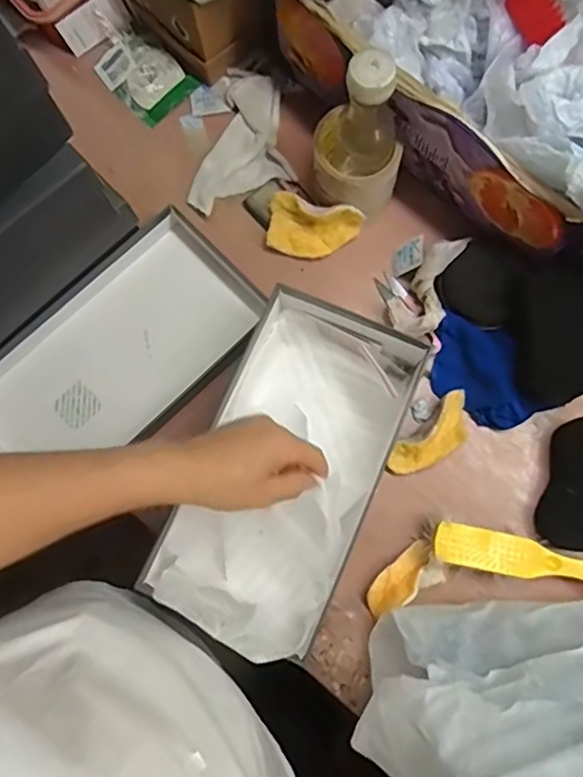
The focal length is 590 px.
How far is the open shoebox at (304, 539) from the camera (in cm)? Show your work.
Endpoints: (365, 319), (215, 640)
True size: about 32.7 cm
Size in the image = sqrt((365 - 215)^2 + (640 - 319)^2) = 354 px
Distance = focal length * true size / size in the image = 590 * 32.7 / 354 = 54.5 cm
